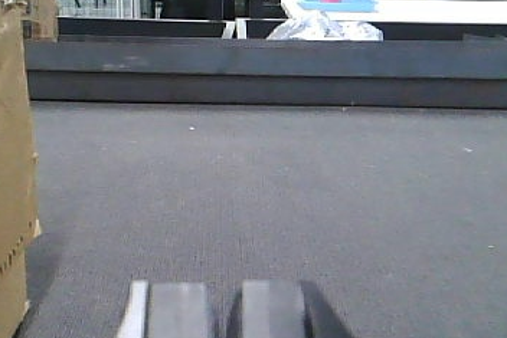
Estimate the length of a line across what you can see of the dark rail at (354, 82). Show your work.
Real size ≈ 8.0 cm
Opposite edges: (354, 105), (355, 43)
Size in the image = √((355 − 354)² + (105 − 43)²) = 62 px
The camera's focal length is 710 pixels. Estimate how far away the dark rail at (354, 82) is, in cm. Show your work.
Distance = focal length × real size / size in the image = 710 × 8.0 / 62 = 91.6 cm
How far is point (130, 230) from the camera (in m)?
0.56
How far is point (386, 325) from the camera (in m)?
0.44
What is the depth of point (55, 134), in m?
0.83
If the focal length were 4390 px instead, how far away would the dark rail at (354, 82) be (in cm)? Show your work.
Distance = focal length × real size / size in the image = 4390 × 8.0 / 62 = 566.5 cm
